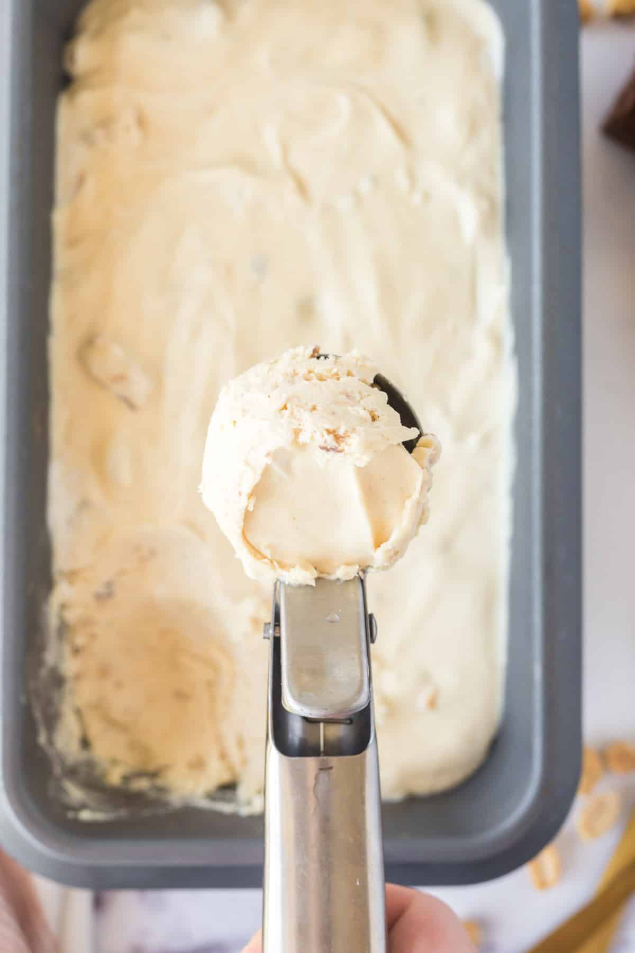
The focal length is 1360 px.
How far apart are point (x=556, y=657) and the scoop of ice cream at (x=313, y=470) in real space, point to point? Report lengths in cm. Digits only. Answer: 14.2
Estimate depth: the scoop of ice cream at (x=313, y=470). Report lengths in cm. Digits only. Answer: 33.3
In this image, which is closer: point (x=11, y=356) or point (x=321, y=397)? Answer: point (x=321, y=397)
